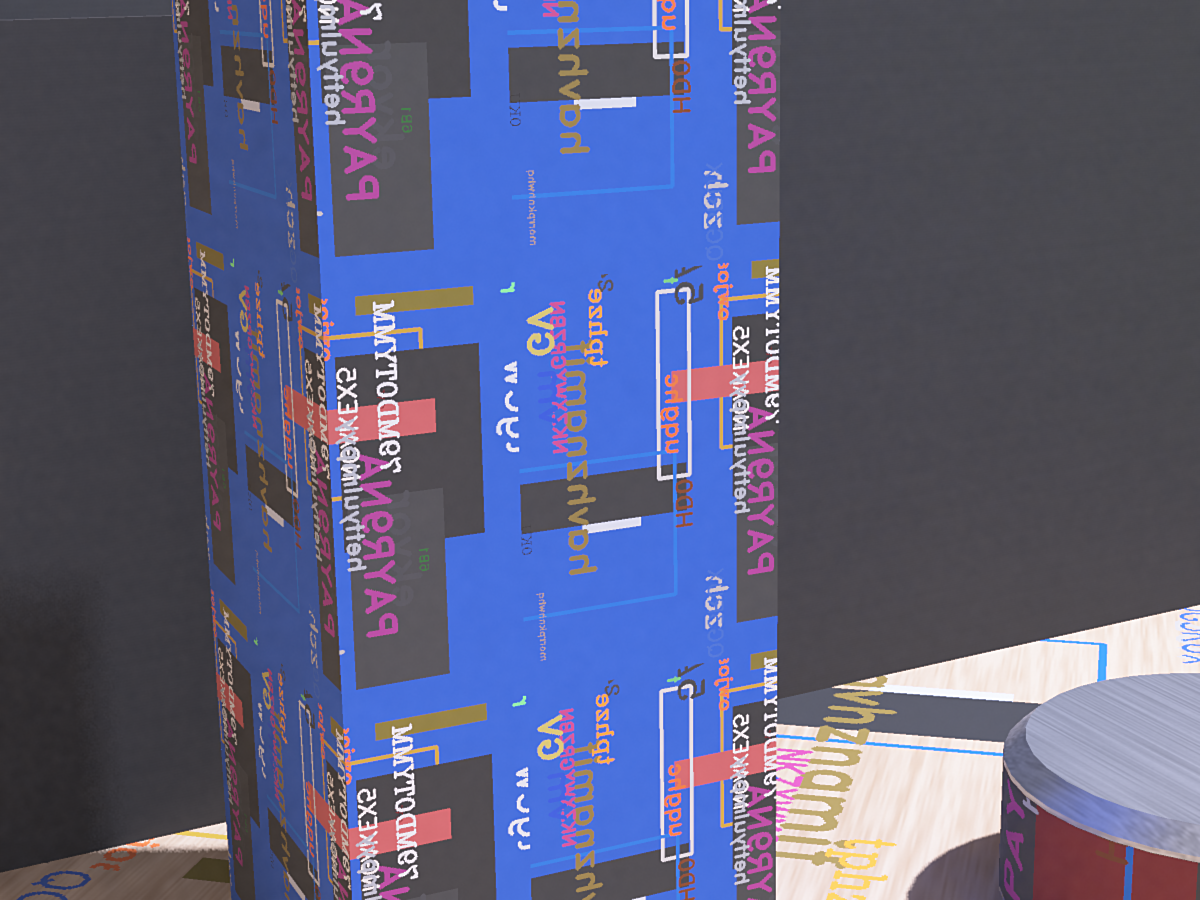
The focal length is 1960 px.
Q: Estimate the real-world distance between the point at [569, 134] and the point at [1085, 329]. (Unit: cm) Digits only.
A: 26.0
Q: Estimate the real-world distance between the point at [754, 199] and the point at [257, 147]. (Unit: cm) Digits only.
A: 7.7
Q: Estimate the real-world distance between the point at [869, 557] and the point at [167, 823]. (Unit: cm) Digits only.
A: 18.5
